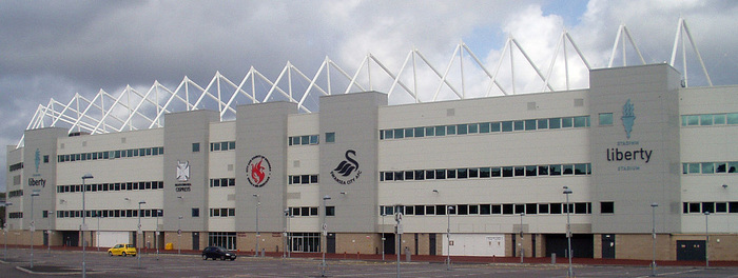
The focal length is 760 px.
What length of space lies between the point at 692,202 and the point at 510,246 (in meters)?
17.9

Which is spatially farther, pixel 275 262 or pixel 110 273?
pixel 275 262

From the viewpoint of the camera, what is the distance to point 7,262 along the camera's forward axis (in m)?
70.6

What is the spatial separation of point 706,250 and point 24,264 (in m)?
58.5

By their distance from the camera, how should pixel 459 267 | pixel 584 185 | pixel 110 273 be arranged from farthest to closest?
pixel 584 185, pixel 459 267, pixel 110 273

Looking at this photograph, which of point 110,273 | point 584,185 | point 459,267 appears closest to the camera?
point 110,273

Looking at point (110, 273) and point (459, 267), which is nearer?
point (110, 273)

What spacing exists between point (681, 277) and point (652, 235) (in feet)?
73.0

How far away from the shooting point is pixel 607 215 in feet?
238

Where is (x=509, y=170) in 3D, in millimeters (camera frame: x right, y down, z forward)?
(14567, 3219, 78562)

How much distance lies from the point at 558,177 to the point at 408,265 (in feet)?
64.1

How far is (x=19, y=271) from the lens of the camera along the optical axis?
184 feet

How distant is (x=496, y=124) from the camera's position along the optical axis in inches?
3132

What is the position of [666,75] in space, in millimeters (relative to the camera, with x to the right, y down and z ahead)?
(27735, -5940, 70688)

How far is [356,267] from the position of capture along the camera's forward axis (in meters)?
63.2

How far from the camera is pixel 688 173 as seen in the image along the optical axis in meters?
71.4

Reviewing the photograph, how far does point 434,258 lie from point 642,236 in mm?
20458

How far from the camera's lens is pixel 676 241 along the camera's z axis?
70000mm

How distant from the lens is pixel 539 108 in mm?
77188

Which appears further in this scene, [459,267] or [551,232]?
[551,232]

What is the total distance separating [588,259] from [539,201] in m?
7.43

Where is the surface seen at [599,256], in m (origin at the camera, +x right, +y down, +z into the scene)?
(22.15, 11.30, 73.00)

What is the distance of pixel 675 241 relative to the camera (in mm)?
69938
